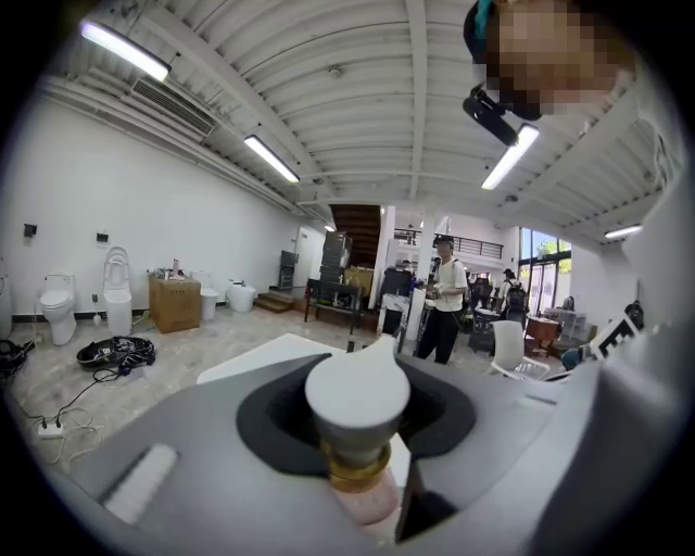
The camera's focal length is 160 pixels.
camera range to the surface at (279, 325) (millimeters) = 2577
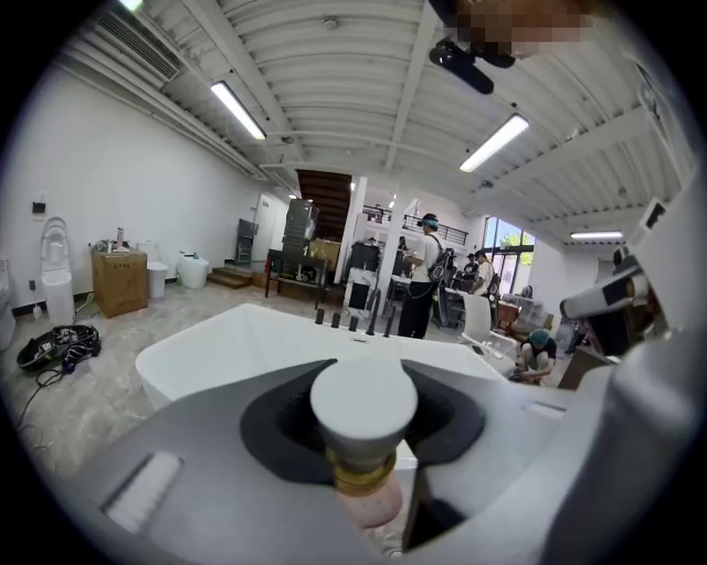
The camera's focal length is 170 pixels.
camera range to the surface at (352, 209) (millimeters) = 3180
